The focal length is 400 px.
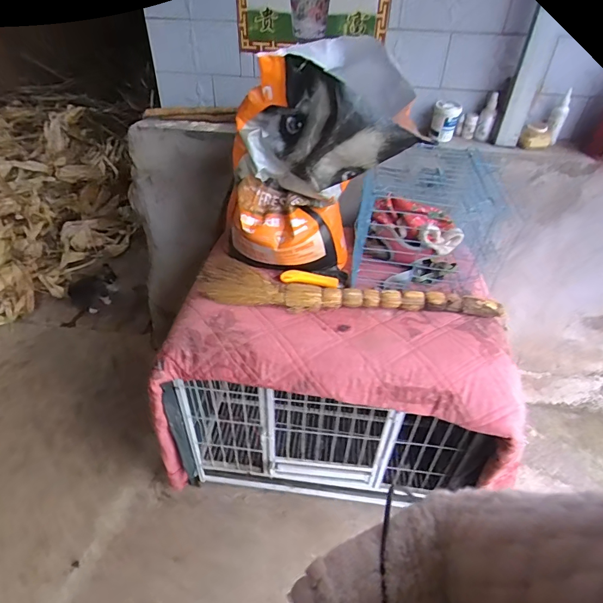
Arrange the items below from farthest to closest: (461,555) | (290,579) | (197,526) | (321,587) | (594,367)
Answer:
(594,367), (197,526), (290,579), (321,587), (461,555)

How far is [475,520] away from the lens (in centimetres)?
29.5

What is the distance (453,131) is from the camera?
114.6cm

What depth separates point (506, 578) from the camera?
24.4cm

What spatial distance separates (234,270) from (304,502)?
0.811 metres

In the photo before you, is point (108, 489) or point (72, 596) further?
point (108, 489)

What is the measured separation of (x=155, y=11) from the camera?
1.114 metres

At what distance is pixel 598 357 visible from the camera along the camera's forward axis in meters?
1.484

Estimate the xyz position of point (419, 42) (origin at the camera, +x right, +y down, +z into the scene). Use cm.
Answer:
(31.6, -69.2, 107.8)

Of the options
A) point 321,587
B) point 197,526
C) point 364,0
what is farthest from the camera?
point 197,526

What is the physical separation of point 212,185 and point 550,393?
152.8 centimetres

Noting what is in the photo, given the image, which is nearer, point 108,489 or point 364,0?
point 364,0

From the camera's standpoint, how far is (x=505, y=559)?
0.251 m

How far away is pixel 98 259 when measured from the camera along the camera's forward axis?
2.113 meters

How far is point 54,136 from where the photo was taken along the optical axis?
7.718ft

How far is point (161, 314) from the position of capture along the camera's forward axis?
1670 millimetres

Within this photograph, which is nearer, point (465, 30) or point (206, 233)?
point (465, 30)

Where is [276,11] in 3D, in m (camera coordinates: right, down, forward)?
(-0.067, -0.772, 1.075)

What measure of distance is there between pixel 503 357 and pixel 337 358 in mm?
370

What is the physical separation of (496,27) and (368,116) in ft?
1.851

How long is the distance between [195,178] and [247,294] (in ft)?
1.836

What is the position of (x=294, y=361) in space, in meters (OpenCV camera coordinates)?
(-0.015, 0.124, 0.842)

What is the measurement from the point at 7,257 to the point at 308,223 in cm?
172.0
